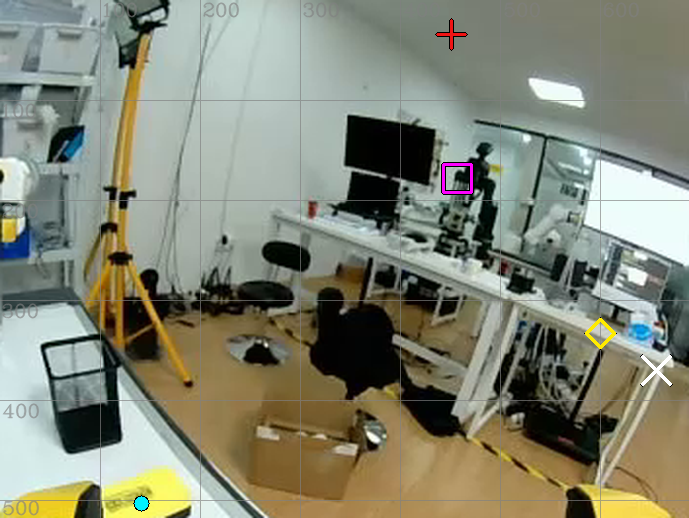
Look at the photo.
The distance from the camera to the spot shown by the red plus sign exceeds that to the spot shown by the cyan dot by 3.2 m.
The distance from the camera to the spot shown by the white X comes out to 1.3 m.
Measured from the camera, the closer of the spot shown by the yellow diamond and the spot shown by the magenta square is the spot shown by the yellow diamond.
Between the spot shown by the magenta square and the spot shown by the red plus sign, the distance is 1.5 m.
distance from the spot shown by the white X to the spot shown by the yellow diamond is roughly 0.3 m
